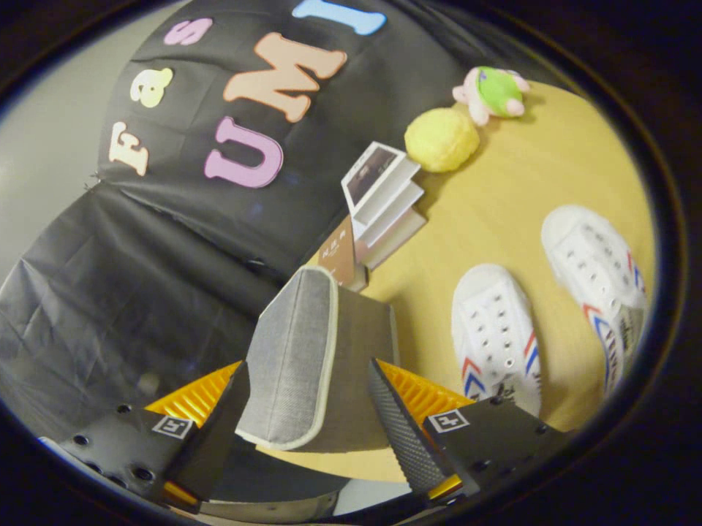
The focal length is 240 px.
Question: 640 millimeters: is the table at (x=495, y=197) farther than that from the camera? Answer yes or no.
Answer: no

Question: Quick sanity check: the point at (x=256, y=281) more than 2500 millimeters out from the camera? Answer yes or no.
Answer: no

Question: Determine whether the point at (x=232, y=234) is located at a distance greater than 2000 millimeters from the camera. Answer yes or no.
Answer: no

Question: Order the point at (x=374, y=234) and the point at (x=303, y=253) by distance to the camera: which is closest?
Answer: the point at (x=374, y=234)

